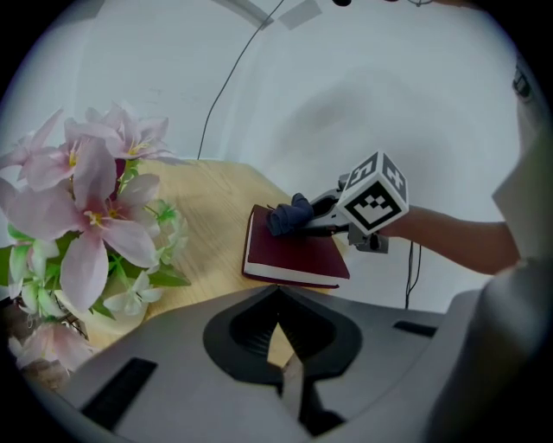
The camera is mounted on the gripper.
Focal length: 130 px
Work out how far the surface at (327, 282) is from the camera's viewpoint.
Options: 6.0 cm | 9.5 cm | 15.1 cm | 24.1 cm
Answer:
24.1 cm
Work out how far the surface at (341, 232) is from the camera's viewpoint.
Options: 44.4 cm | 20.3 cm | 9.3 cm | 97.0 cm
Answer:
20.3 cm
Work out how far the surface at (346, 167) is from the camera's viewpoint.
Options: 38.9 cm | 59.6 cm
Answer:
38.9 cm
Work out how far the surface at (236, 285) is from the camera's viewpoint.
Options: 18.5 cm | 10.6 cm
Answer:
18.5 cm
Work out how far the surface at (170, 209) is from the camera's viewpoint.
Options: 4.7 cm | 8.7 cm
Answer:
8.7 cm
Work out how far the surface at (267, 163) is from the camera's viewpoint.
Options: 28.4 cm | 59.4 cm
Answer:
59.4 cm
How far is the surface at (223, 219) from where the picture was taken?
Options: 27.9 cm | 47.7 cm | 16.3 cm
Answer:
27.9 cm
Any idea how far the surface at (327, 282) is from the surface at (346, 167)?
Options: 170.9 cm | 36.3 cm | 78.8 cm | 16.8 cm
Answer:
36.3 cm
